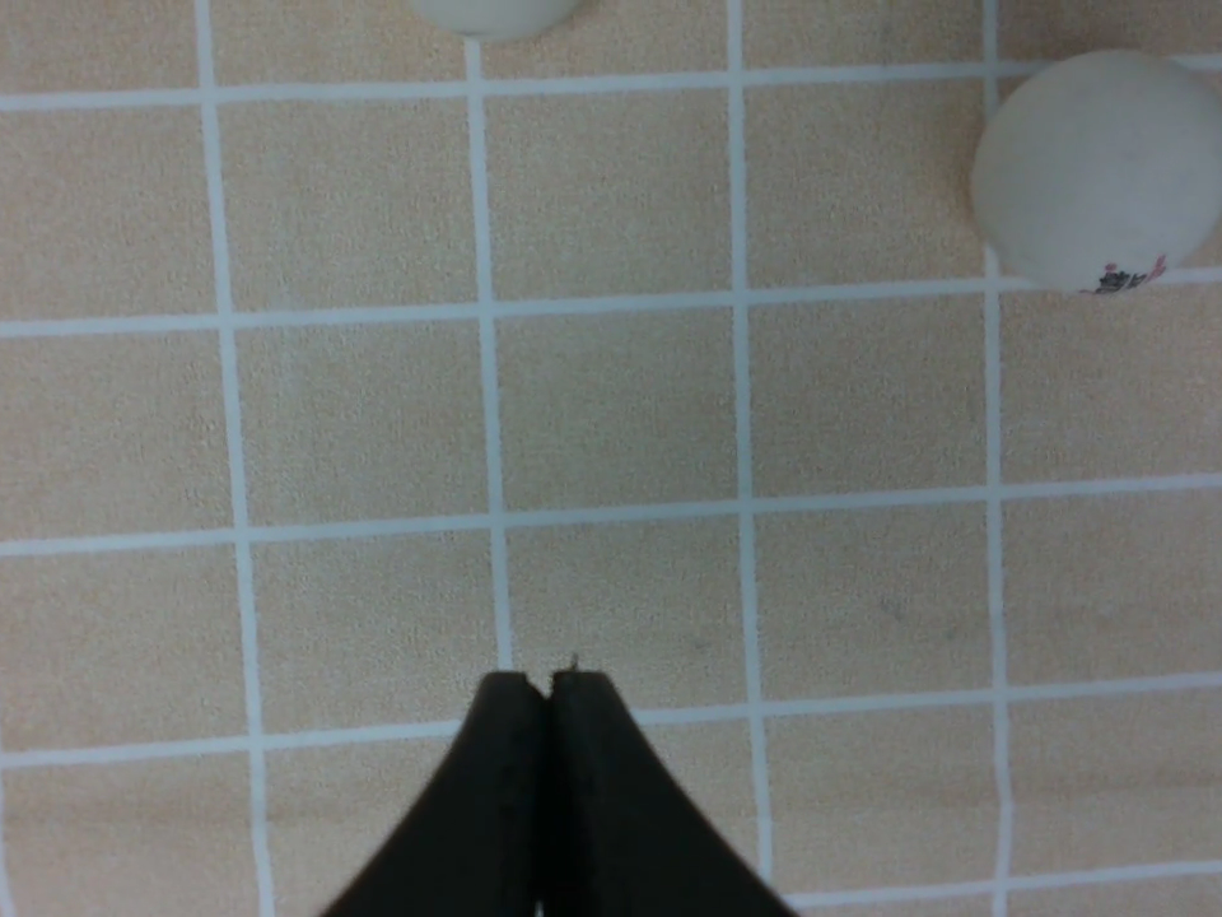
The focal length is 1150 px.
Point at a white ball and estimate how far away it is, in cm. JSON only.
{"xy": [1106, 157], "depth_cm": 17.6}
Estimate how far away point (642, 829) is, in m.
0.09
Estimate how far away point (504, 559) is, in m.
0.21
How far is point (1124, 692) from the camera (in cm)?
22.2
